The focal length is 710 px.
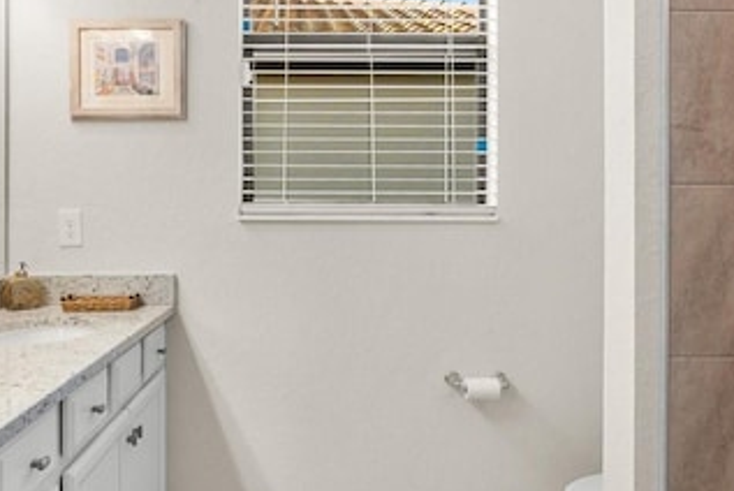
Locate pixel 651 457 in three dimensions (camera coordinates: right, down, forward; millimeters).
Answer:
(516, 386, 1413)

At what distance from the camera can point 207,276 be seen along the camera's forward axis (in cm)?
237

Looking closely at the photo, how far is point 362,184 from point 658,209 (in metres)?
1.20

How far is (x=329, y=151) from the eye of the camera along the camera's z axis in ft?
7.94

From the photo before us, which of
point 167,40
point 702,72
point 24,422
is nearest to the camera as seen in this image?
point 24,422

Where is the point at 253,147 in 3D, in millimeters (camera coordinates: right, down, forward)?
(-397, -343, 2390)

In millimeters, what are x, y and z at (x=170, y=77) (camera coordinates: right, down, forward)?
(-665, -567, 2279)

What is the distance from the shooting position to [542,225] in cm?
249

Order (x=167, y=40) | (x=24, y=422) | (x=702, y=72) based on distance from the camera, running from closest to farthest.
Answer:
(x=24, y=422) → (x=702, y=72) → (x=167, y=40)

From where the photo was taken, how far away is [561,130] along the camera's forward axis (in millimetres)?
2475

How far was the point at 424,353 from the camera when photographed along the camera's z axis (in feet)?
8.13

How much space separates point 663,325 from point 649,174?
0.91ft

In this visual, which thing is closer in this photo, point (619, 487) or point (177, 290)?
point (619, 487)

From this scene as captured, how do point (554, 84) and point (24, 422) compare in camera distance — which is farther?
point (554, 84)

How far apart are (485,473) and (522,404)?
0.27 meters

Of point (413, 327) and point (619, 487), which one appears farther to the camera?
point (413, 327)

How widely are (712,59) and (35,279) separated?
2001mm

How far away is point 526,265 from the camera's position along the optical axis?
2498mm

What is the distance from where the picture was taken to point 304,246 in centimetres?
240

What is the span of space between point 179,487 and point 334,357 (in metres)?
0.69

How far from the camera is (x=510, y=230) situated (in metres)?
2.48

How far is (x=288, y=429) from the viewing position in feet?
7.99

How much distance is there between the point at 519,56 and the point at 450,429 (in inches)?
50.7
